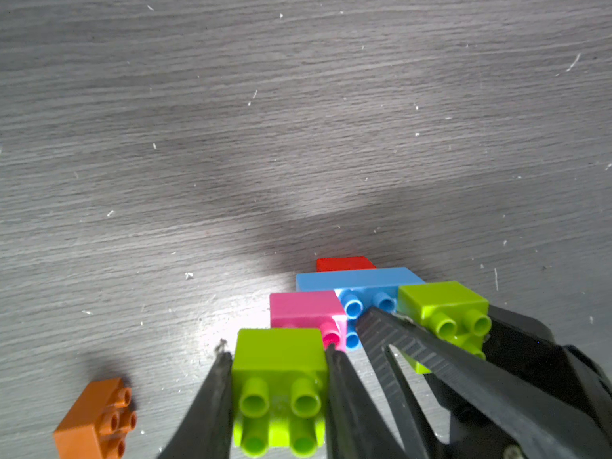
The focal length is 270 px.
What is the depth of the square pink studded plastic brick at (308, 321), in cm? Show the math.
Real size: about 3.1 cm
Opposite edges: (270, 321), (346, 321)
Size in pixels = 346 - 270 = 76 px
Distance from the camera = focal length * real size / size in pixels = 270 * 3.1 / 76 = 11.0 cm
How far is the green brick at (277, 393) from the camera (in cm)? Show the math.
Real size: about 2.8 cm
Opposite edges: (232, 393), (326, 393)
Size in pixels = 326 - 232 = 94 px
Distance from the camera = focal length * real size / size in pixels = 270 * 2.8 / 94 = 8.0 cm
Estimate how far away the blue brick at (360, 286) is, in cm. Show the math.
Real size: about 2.1 cm
Opposite edges: (359, 270), (362, 312)
Size in pixels = sqrt((362 - 359)^2 + (312 - 270)^2) = 42 px
Distance from the camera = focal length * real size / size in pixels = 270 * 2.1 / 42 = 13.5 cm
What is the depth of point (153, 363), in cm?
16.3
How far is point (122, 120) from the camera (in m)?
0.139
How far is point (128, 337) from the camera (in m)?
0.158
